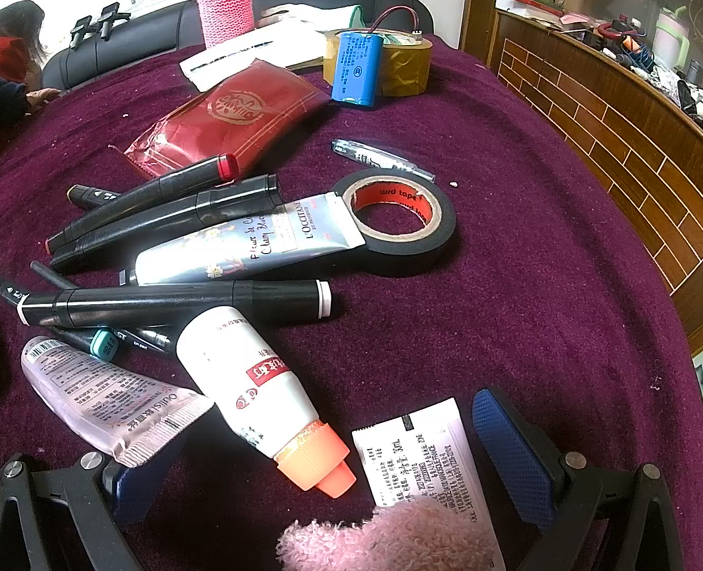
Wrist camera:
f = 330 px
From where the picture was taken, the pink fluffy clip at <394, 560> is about 5.4cm away.
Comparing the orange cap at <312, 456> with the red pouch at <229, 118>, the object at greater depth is the red pouch.
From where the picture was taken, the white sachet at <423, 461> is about 9.3cm away.
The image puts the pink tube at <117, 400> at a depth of 8.0cm.
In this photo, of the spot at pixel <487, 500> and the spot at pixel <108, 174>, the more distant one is the spot at pixel <108, 174>.
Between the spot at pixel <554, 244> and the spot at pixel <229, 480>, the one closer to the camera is the spot at pixel <229, 480>.
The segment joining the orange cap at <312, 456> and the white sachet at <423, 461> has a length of 3.7cm.
